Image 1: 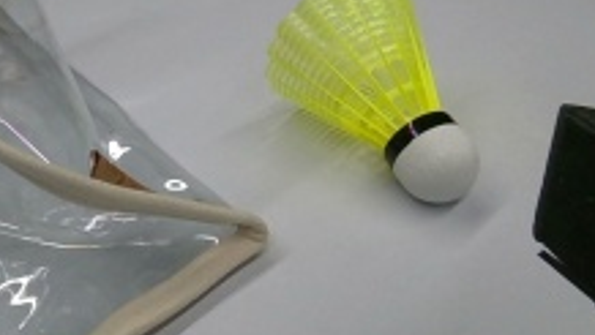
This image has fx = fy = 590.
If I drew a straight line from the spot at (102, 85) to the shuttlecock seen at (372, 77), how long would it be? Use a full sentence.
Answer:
Measured point to point, the spot at (102, 85) and the shuttlecock seen at (372, 77) are 14.0 cm apart.
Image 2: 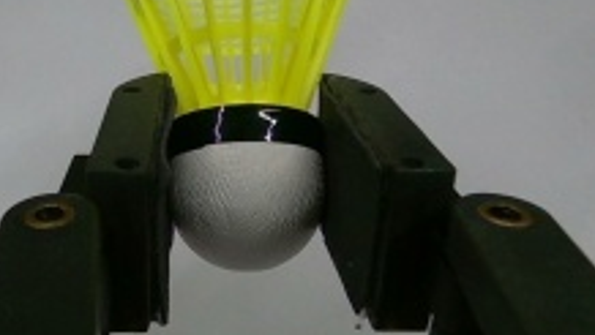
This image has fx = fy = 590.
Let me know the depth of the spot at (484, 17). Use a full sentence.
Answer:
From where the picture was taken, the spot at (484, 17) is about 27.5 cm away.
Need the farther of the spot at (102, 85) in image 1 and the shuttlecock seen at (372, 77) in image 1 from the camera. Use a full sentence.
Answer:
Between the spot at (102, 85) in image 1 and the shuttlecock seen at (372, 77) in image 1, the one lying at greater depth is the spot at (102, 85) in image 1.
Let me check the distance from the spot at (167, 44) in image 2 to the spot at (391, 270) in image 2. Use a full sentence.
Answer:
The direct distance between the spot at (167, 44) in image 2 and the spot at (391, 270) in image 2 works out to 4.4 cm.
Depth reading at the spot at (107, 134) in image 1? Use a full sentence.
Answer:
Measured from the camera, the spot at (107, 134) in image 1 is 24.6 cm away.
